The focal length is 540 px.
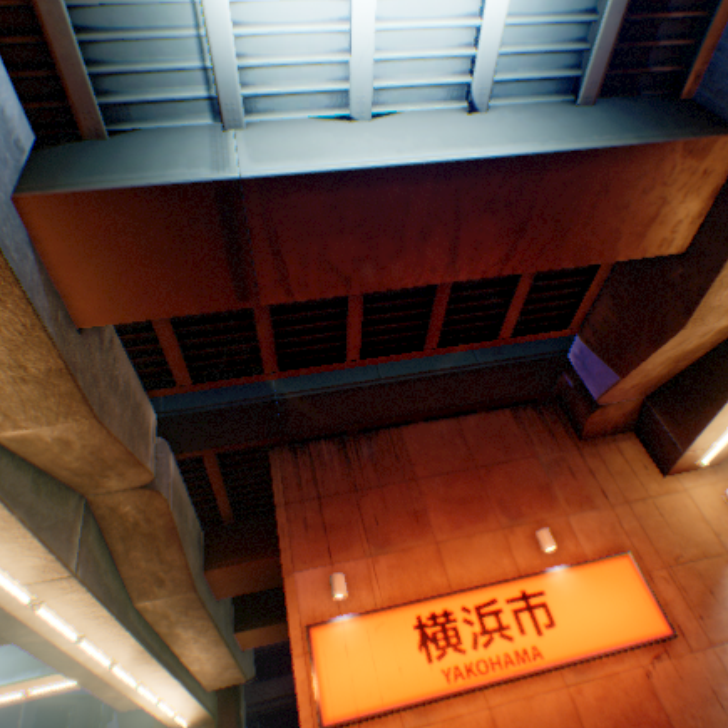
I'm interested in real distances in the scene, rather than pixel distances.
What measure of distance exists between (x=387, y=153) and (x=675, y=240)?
5.32 meters

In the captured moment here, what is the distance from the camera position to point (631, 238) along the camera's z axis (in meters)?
8.60

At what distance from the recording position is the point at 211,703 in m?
20.2

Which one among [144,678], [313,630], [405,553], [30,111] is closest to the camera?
[30,111]

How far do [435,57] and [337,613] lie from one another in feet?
31.8

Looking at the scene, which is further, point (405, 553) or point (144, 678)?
point (144, 678)

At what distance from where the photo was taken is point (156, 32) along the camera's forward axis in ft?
20.9

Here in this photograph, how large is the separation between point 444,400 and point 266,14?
9.72 meters

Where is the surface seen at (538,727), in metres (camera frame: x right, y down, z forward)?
(2.99, 6.20, 9.34)

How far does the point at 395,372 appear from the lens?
14.6 metres

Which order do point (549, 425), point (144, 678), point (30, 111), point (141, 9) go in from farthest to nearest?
point (144, 678) → point (549, 425) → point (30, 111) → point (141, 9)

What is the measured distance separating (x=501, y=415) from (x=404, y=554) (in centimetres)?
445

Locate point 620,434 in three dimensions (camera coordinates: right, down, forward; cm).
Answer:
(640, 173, 1336)

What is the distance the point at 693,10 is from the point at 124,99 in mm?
8112

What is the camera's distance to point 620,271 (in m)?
10.7

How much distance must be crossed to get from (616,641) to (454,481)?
428cm

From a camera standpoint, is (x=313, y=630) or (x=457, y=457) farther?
(x=457, y=457)

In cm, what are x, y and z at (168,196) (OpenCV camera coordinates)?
(-234, -202, 639)

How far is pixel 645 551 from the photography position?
11.4m

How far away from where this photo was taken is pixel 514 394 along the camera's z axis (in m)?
14.2

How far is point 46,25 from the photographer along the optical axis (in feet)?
19.3

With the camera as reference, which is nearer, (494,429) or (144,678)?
(494,429)

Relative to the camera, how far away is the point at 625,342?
428 inches
